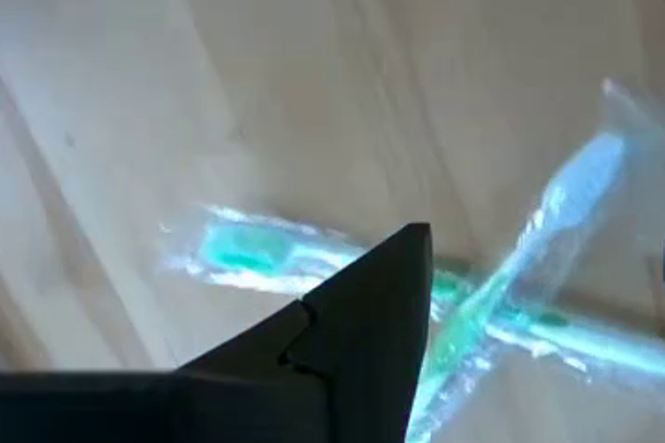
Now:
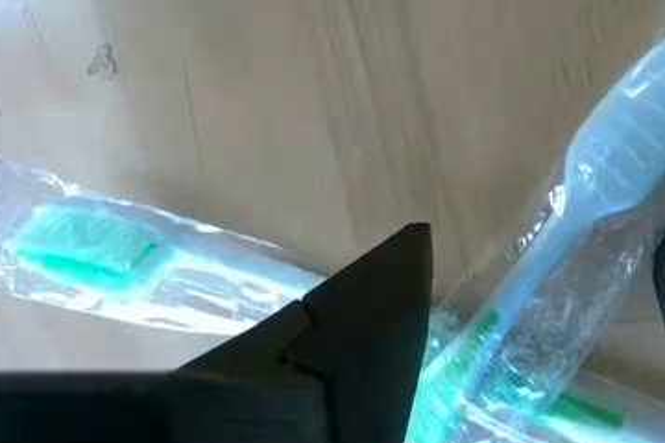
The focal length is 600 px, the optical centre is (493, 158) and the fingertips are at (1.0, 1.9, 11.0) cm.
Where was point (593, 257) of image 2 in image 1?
[558, 245]
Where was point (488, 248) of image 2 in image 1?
[496, 242]
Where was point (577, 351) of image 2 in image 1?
[552, 291]
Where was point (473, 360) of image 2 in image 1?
[491, 299]
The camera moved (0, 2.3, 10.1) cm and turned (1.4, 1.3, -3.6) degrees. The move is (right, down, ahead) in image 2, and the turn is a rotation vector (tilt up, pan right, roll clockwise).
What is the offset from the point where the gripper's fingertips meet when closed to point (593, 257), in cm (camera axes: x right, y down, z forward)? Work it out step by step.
Same point in image 1: (558, 245)
Lens distortion: small
With the camera's turn undone = (558, 245) rotated by (-1.4, -1.3, 3.6) degrees = (538, 263)
Parallax in x = 538 - 593 = -55 px
Pixels from centre = 538 - 493 = 45 px
Depth = (focal length * move right - pixels from centre * move ahead) / parallax = (600 * 0 - 45 * 10.1) / (-55) = (0 - 454.5) / (-55) = -454.5 / (-55) = 8.3 cm
Right of the camera = (x - centre x) * depth / focal length = (593 - 493) * 8.3 / 600 = 1.4 cm
Down from the camera = (y - centre y) * depth / focal length = (257 - 158) * 8.3 / 600 = 1.4 cm
From the fingertips = (right, down, depth) - fingertips = (1.4, 1.4, 8.3) - (1.0, 1.9, 11.0) = (0.4, -0.5, -2.7) cm
Between the fingers? maybe
